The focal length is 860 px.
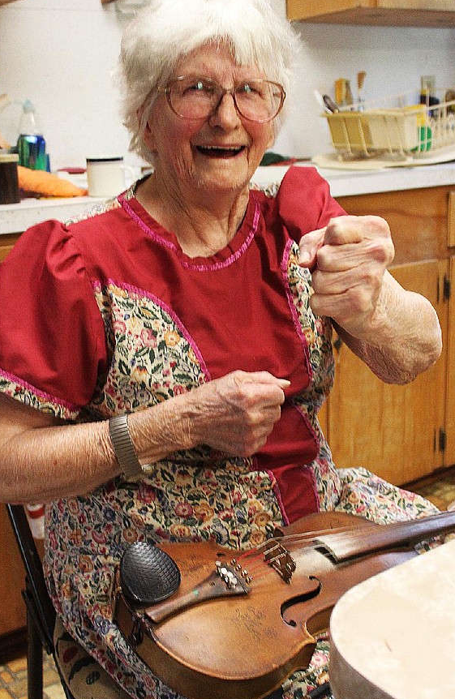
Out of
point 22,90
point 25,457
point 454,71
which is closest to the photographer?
point 25,457

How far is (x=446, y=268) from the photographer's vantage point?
263cm

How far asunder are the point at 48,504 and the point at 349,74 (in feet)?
8.00

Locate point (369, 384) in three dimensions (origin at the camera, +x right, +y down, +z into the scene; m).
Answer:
(0.41, 0.10, 2.52)

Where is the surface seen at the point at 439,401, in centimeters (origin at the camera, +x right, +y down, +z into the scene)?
(67, 17, 275)

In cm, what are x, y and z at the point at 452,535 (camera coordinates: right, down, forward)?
(33, 27, 126)

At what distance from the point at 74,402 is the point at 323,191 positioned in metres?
0.54

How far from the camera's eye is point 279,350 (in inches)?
49.9

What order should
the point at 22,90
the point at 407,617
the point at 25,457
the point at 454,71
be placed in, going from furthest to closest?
the point at 454,71 → the point at 22,90 → the point at 25,457 → the point at 407,617

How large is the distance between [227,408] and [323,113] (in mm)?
1997

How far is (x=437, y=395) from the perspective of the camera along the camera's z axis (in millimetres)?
2736

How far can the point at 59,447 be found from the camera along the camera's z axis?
1098 mm

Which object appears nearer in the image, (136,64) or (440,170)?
(136,64)

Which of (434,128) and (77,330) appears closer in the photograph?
(77,330)

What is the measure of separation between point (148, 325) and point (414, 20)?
2566 millimetres

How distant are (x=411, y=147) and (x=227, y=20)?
161 cm

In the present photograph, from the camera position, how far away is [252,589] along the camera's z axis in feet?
3.29

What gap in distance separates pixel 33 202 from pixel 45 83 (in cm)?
71

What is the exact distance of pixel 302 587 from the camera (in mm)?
1019

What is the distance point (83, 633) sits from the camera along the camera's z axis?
1191 mm

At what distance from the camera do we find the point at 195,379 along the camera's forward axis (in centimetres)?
119

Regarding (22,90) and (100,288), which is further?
(22,90)

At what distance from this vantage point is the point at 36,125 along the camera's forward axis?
245 cm
